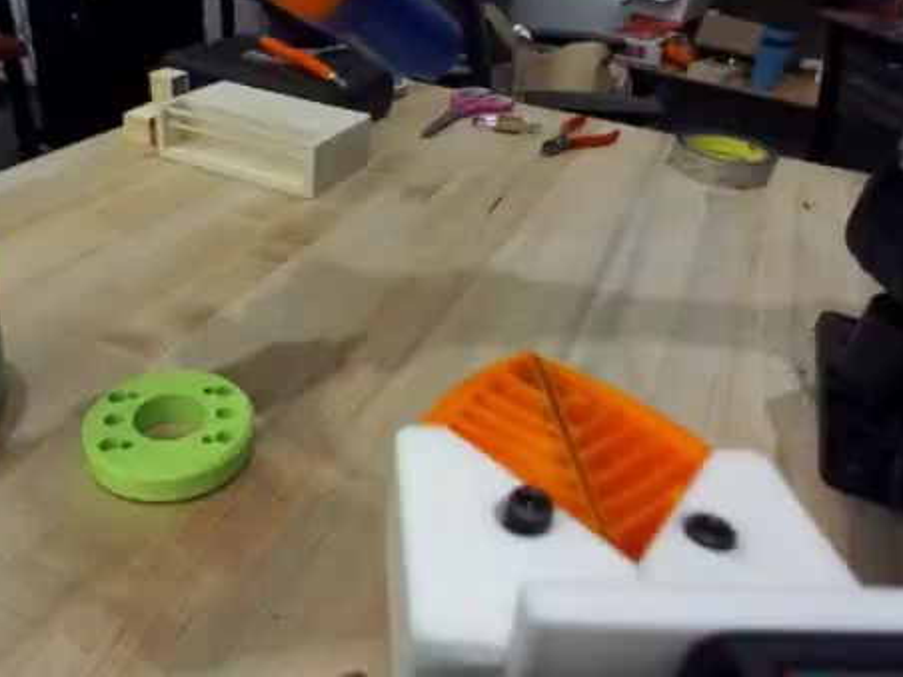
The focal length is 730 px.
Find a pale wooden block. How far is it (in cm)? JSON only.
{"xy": [252, 136], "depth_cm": 69.3}
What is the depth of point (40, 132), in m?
2.307
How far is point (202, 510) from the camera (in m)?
0.360
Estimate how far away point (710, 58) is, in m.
1.933
